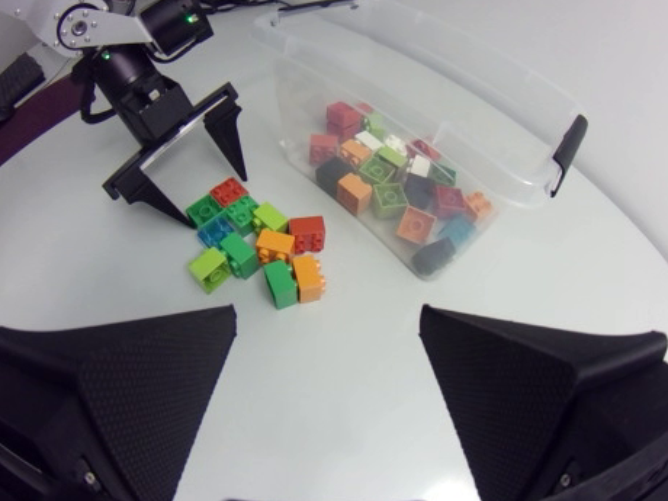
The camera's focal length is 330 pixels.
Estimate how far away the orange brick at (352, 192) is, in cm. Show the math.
Real span ~ 3.9 cm
Edge pixels: (338, 181), (368, 205)
Span in the image = sqrt((368 - 338)**2 + (205 - 181)**2) = 38 px
Depth = focal length * real span / span in the image = 330 * 3.9 / 38 = 33.9 cm
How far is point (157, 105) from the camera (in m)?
0.225
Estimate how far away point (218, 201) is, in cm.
32.9
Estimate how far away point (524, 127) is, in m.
0.286
